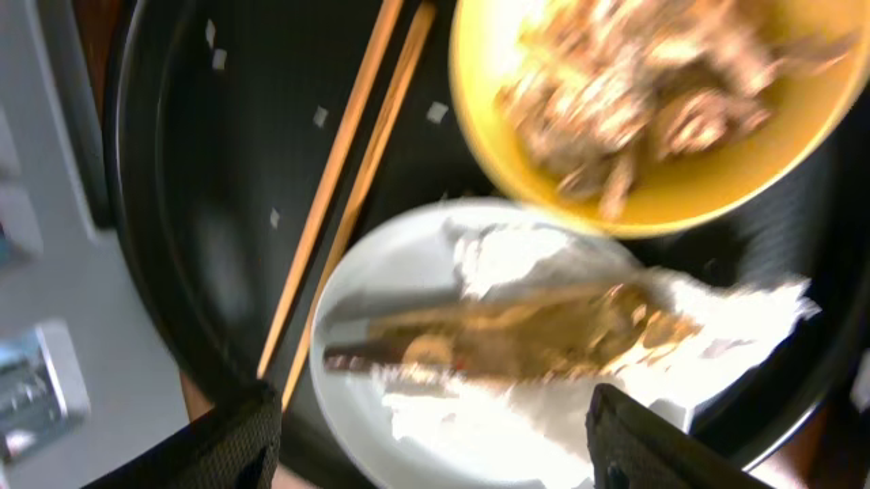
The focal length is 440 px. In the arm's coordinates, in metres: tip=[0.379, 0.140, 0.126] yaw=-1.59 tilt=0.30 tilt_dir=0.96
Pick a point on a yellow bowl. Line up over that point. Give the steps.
Yellow bowl: pixel (696, 188)
Where the gripper would land: (497, 252)
Offset right in the image ~ 0.070 m
Offset up in the image ~ 0.037 m
Image right, in the arm's axes = (cos(yaw), sin(yaw)) = (cos(-1.59), sin(-1.59)) = (-0.019, -1.000)
Image up, in the arm's axes = (-sin(yaw), cos(yaw)) = (1.000, -0.019)
Move = offset right * image right + offset up * image up = 0.070 * (-0.019, -1.000) + 0.037 * (1.000, -0.019) = (0.036, -0.071) m
New position = tip + move = (0.379, 0.140) + (0.036, -0.071) = (0.415, 0.069) m
Distance to move = sqrt(0.036**2 + (-0.071)**2) = 0.080 m
Lined up to begin with (within 0.02 m)? 0.080 >= 0.02, so no
